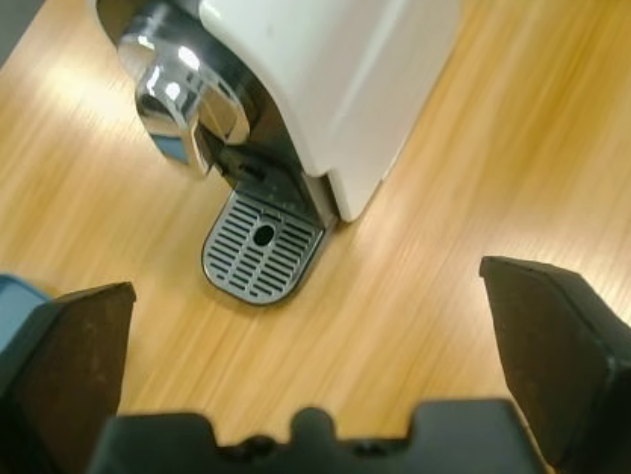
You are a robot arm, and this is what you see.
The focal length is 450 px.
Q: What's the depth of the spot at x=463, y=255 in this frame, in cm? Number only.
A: 34.0
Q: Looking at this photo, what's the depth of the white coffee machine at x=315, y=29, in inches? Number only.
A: 7.9
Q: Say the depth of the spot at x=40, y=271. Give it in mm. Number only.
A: 404
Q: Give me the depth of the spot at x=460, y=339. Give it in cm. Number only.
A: 31.8
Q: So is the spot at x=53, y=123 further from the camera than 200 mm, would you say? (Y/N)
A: Y
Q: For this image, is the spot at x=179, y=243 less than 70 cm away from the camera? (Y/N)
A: Y
